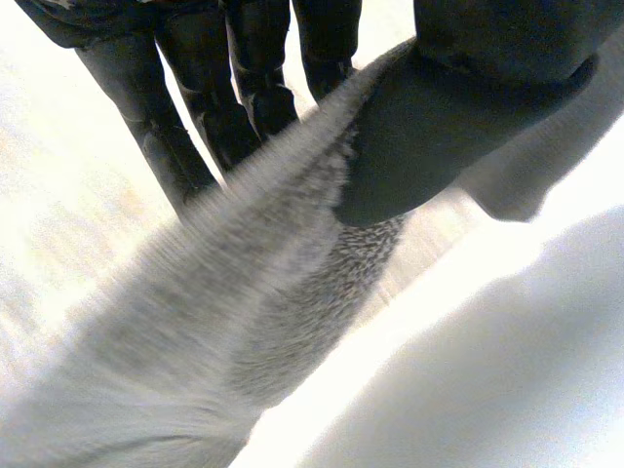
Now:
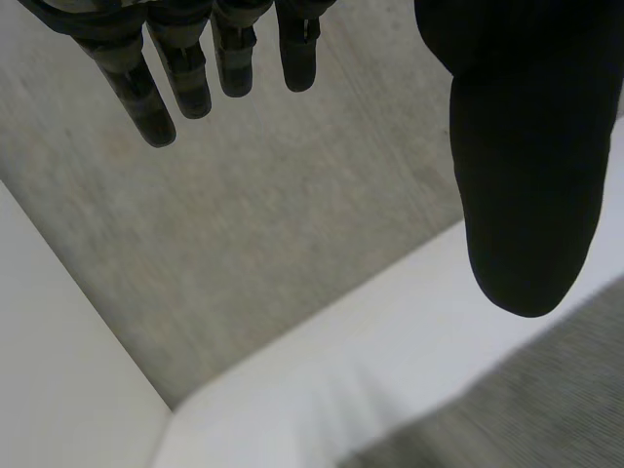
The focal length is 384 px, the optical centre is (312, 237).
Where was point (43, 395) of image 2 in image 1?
out of view
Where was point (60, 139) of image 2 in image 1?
out of view
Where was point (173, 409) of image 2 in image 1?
out of view
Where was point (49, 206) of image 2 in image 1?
out of view
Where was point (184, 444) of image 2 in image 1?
out of view
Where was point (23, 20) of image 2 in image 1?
out of view
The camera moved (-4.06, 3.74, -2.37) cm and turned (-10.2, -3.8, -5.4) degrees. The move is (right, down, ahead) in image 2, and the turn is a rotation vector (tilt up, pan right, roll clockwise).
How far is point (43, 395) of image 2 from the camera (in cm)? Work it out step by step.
Match in image 1: out of view, so can't triangulate
Depth by eye ~ 42.6 cm
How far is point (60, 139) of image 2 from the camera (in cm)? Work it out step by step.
Match in image 1: out of view, so can't triangulate
Depth by eye ~ 59.9 cm
